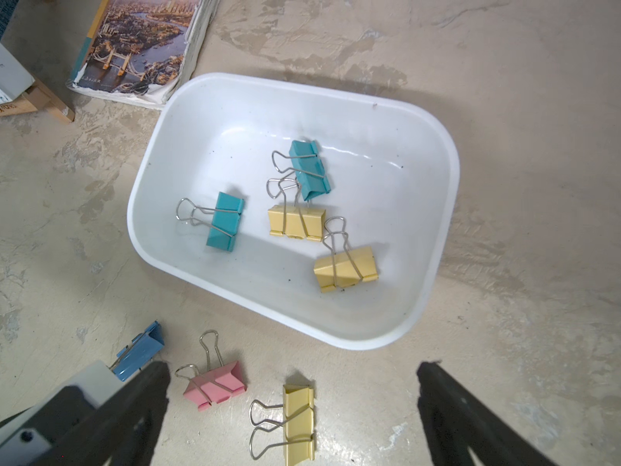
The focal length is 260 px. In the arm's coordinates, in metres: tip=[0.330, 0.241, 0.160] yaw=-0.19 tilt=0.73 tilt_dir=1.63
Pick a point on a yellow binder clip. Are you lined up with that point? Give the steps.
Yellow binder clip: at (298, 424)
Going straight down, the gripper lands at: (321, 345)
Error right in the picture ≈ -0.026 m
Error up in the picture ≈ -0.067 m
Picture right, in the arm's axes = (cos(yaw), sin(yaw)) = (cos(-0.19), sin(-0.19)) = (0.982, -0.189)
Picture up, in the arm's axes = (-sin(yaw), cos(yaw)) = (0.189, 0.982)
Move = error right × picture right + error up × picture up = -0.026 × (0.982, -0.189) + (-0.067) × (0.189, 0.982) = (-0.038, -0.061) m
New position = tip + move = (0.330, 0.241) + (-0.038, -0.061) = (0.292, 0.180) m
Distance to move = √((-0.038)² + (-0.061)²) = 0.072 m
Lined up (within 0.02 m)? 0.072 ≥ 0.02, so no
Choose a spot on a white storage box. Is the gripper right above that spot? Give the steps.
White storage box: at (389, 156)
Going straight down, the gripper lands at: (321, 345)
Error right in the picture ≈ 0.060 m
Error up in the picture ≈ 0.148 m
Picture right, in the arm's axes = (cos(yaw), sin(yaw)) = (cos(-0.19), sin(-0.19)) = (0.982, -0.189)
Picture up, in the arm's axes = (-sin(yaw), cos(yaw)) = (0.189, 0.982)
Move = error right × picture right + error up × picture up = 0.060 × (0.982, -0.189) + 0.148 × (0.189, 0.982) = (0.087, 0.134) m
New position = tip + move = (0.330, 0.241) + (0.087, 0.134) = (0.417, 0.375) m
Distance to move = √(0.087² + 0.134²) = 0.160 m
Lined up (within 0.02 m)? 0.160 ≥ 0.02, so no
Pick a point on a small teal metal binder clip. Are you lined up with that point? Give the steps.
Small teal metal binder clip: at (309, 169)
Going straight down, the gripper lands at: (321, 345)
Error right in the picture ≈ -0.014 m
Error up in the picture ≈ 0.141 m
Picture right, in the arm's axes = (cos(yaw), sin(yaw)) = (cos(-0.19), sin(-0.19)) = (0.982, -0.189)
Picture up, in the arm's axes = (-sin(yaw), cos(yaw)) = (0.189, 0.982)
Move = error right × picture right + error up × picture up = -0.014 × (0.982, -0.189) + 0.141 × (0.189, 0.982) = (0.013, 0.141) m
New position = tip + move = (0.330, 0.241) + (0.013, 0.141) = (0.343, 0.382) m
Distance to move = √(0.013² + 0.141²) = 0.142 m
Lined up (within 0.02 m)? 0.142 ≥ 0.02, so no
